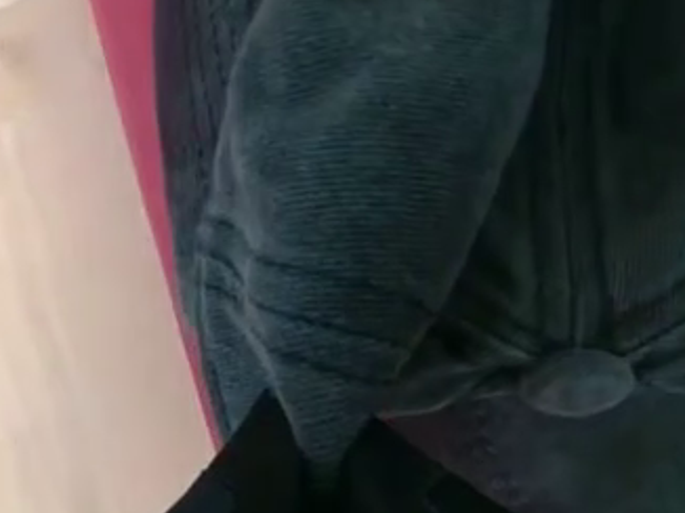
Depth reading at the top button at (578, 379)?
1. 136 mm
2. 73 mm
1. 136 mm

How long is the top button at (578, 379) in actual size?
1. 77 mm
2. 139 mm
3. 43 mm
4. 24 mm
4. 24 mm

